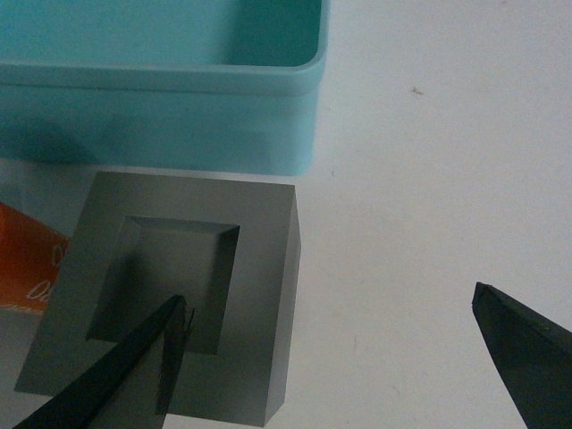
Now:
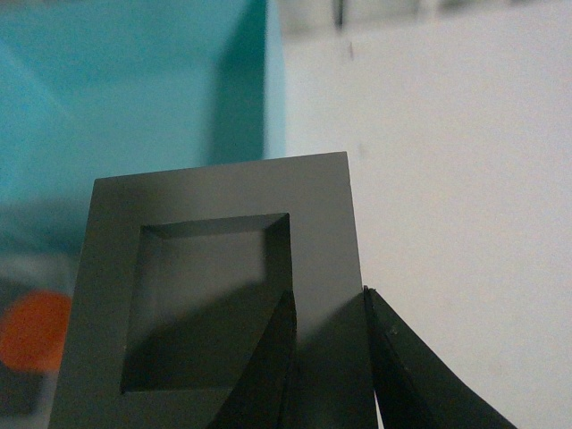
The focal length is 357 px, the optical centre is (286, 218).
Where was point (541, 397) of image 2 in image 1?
out of view
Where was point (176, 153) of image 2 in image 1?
[185, 50]
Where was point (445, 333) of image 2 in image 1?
hidden
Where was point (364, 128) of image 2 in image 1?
[422, 65]
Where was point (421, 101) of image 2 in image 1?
[496, 48]
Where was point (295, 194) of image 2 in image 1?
moved
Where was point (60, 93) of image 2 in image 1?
out of view
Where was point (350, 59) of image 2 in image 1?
out of view
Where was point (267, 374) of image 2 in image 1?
on the gripper
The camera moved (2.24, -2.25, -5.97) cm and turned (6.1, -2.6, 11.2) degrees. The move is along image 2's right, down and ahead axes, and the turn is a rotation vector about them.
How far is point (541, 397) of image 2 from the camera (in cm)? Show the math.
Same point in image 1: out of view, so can't triangulate
Depth ≈ 22.7 cm
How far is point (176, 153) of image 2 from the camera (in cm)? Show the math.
Same point in image 1: (185, 50)
Lens distortion: small
Without the rotation = (185, 50) rotated by (-6.1, 2.6, -11.2) degrees = (180, 116)
Disparity in y = 116 − 153 = -37 px
Pixels from centre = 116 − 218 = -102 px
Depth = (focal length × move down − pixels from centre × move ahead) ÷ disparity = (357 × (-2.25) − (-102) × (-5.97)) ÷ (-37) = (-803.25 − 608.94) ÷ (-37) = -1412.19 ÷ (-37) = 38.2 cm
